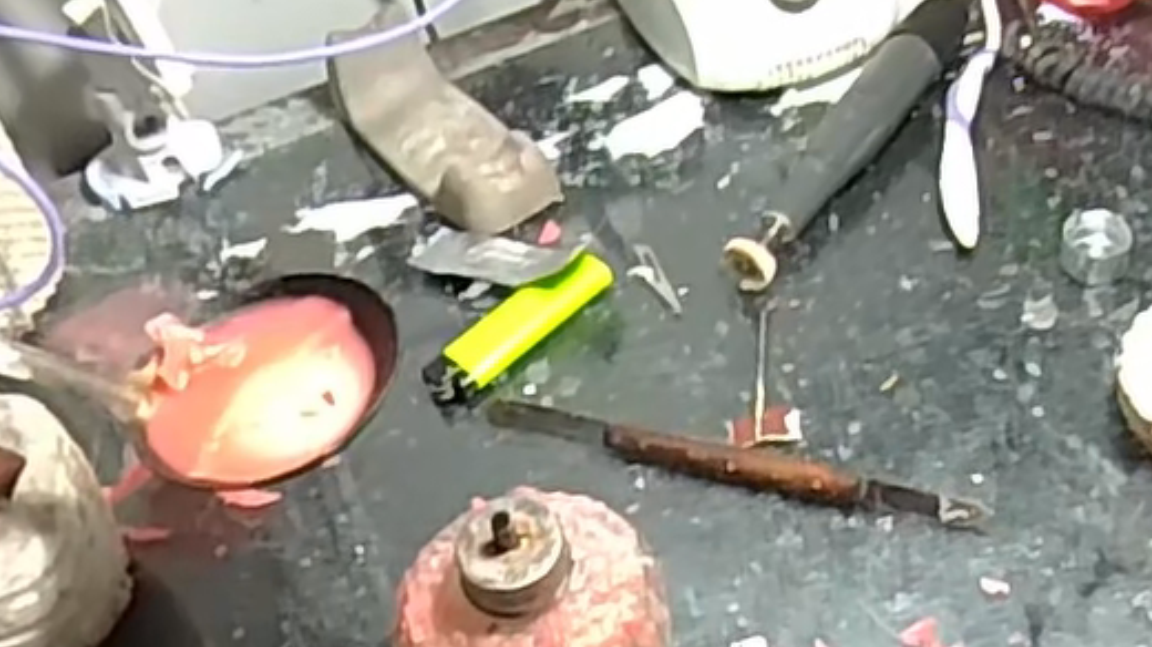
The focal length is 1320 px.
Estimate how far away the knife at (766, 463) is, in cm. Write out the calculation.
Edge pixels: (484, 409), (986, 517)
True size across the view ≈ 17.2 cm
Size in the image = √((986 − 484)² + (517 − 409)²) = 513 px
Distance = focal length × true size ÷ size in the image = 1320 × 17.2 ÷ 513 = 44.3 cm
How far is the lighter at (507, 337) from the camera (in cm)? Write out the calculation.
Edge pixels: (432, 396), (600, 257)
True size across the view ≈ 8.1 cm
Size in the image = √((600 − 432)² + (396 − 257)²) = 218 px
Distance = focal length × true size ÷ size in the image = 1320 × 8.1 ÷ 218 = 49.0 cm
